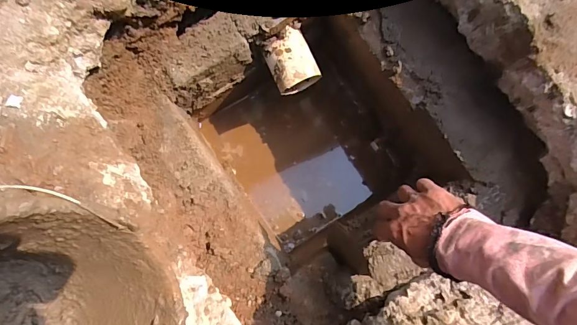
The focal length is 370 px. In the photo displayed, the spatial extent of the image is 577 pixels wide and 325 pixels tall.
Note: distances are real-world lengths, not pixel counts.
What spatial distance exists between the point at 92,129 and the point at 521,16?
0.594 meters

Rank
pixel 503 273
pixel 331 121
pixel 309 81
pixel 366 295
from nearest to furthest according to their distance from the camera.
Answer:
pixel 503 273, pixel 366 295, pixel 309 81, pixel 331 121

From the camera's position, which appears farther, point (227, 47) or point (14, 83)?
point (227, 47)

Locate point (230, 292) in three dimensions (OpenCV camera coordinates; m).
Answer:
(-0.094, 0.211, 0.598)

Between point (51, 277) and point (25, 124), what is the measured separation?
19.6cm

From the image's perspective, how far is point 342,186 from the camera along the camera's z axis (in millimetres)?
927

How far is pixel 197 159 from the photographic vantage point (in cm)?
63.1

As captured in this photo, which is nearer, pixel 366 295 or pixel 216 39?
pixel 366 295

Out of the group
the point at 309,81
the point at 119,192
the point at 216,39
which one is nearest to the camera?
the point at 119,192

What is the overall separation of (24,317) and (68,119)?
0.240 metres

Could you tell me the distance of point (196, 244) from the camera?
1.989 ft

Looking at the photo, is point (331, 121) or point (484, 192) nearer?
point (484, 192)

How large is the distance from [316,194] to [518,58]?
537 millimetres

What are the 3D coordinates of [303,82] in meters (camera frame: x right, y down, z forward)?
(0.030, -0.160, 0.739)

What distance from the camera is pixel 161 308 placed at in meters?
0.381

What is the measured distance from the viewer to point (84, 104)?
523mm

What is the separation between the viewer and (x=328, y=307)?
592 millimetres

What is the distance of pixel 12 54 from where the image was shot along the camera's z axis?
47.6cm

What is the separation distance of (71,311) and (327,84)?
29.16 inches

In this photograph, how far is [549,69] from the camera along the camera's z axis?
1.549 ft

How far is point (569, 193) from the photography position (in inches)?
19.92

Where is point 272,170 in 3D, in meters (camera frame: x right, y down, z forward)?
(-0.040, 0.021, 0.928)

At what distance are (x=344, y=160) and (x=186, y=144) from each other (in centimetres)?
43.0
